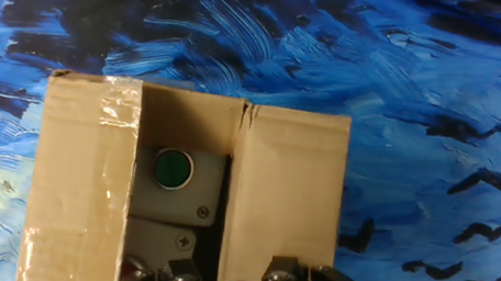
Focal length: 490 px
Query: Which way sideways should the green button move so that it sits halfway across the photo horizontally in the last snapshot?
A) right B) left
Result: A
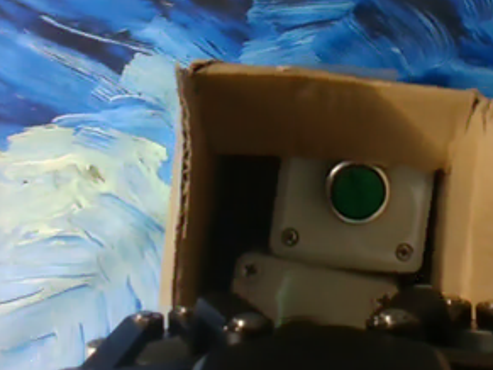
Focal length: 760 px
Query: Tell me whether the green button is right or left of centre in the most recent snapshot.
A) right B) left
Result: A
